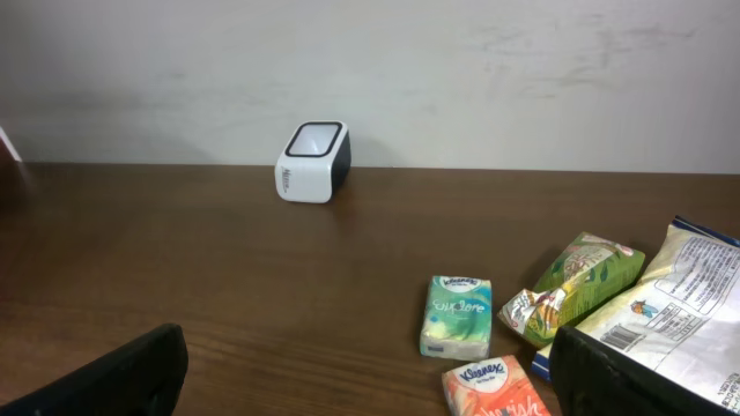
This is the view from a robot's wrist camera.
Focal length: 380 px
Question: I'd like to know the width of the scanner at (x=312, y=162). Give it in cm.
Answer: 11.6 centimeters

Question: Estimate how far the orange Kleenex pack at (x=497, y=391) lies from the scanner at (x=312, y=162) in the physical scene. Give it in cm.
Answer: 38.2 centimeters

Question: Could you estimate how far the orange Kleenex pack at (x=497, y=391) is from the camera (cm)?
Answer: 23.5 centimeters

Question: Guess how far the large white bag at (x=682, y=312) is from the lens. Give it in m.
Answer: 0.265 meters

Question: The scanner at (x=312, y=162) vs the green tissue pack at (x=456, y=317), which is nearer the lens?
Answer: the green tissue pack

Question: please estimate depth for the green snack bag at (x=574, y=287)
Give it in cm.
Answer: 27.7 centimeters

